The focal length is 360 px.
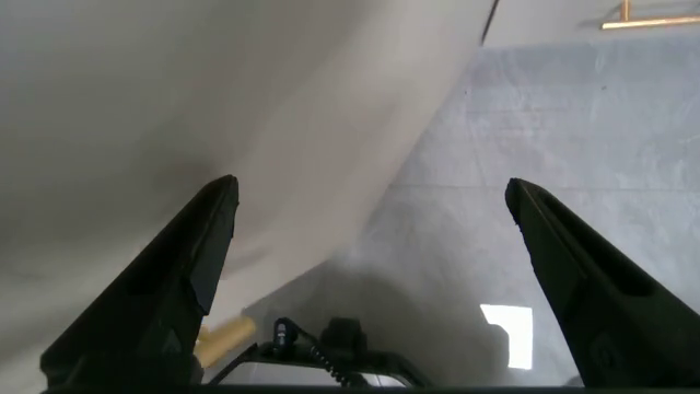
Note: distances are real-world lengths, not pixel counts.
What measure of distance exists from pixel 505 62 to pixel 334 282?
0.58 meters

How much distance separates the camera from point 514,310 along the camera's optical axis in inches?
27.73

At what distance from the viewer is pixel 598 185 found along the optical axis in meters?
0.68

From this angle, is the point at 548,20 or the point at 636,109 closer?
the point at 548,20

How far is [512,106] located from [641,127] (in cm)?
22.9

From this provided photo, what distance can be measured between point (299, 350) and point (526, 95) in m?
0.63

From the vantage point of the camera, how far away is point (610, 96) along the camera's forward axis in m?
0.68

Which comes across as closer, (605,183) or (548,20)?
(548,20)

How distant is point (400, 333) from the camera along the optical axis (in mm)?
752

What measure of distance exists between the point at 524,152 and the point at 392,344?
47.3cm

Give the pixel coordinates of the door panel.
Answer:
[219,109]

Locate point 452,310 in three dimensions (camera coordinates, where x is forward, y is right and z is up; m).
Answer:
(0.729, 0.209, -0.227)

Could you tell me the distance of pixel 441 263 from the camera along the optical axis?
736 millimetres

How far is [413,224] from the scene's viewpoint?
0.75m

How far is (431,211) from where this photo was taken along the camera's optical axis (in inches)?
29.24

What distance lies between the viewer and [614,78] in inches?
26.54

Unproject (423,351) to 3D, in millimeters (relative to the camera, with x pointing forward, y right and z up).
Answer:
(740, 154, -317)
